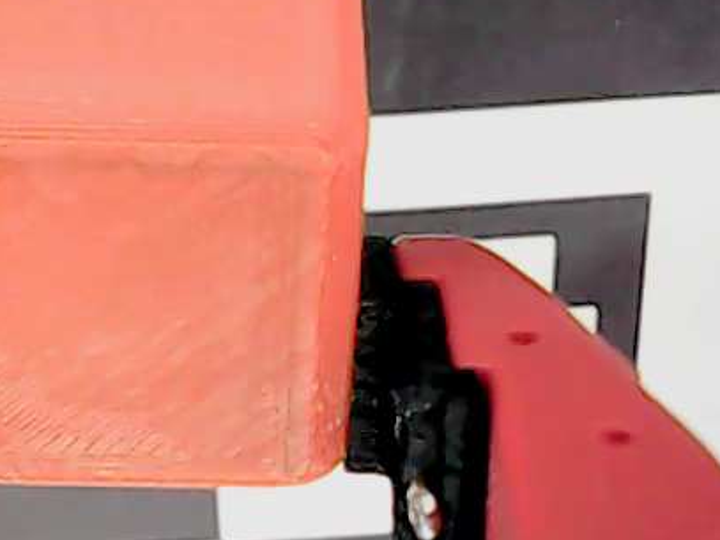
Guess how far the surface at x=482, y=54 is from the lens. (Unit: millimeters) 138 millimeters.
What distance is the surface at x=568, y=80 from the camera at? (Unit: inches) 5.5 inches.
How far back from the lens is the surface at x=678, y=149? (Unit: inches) 5.9 inches.
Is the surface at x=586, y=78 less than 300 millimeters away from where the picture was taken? Yes.
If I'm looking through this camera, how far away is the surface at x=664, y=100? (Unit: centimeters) 14.3 centimeters.
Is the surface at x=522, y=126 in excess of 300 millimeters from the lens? No.
